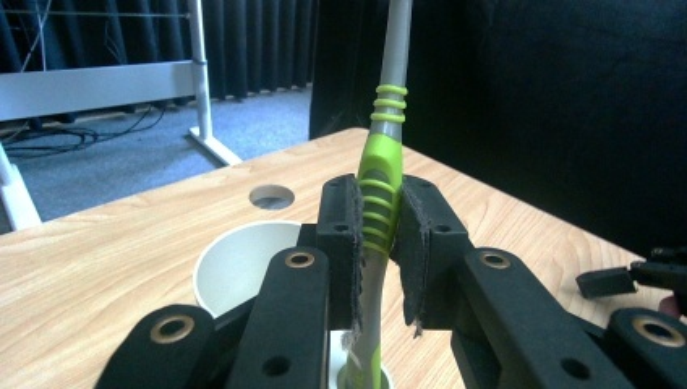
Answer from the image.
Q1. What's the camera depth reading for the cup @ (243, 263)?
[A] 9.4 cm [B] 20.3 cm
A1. B

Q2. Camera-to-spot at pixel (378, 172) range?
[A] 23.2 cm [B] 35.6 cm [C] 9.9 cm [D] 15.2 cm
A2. C

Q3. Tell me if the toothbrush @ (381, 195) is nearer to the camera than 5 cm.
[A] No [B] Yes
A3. A

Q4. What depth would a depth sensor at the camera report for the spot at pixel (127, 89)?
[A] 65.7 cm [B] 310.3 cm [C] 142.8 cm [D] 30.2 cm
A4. C

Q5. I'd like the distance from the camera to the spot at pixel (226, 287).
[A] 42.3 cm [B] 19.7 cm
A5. B

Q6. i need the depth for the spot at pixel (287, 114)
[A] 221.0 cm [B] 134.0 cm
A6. A

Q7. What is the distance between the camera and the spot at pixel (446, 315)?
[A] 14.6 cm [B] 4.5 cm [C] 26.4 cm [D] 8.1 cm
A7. D

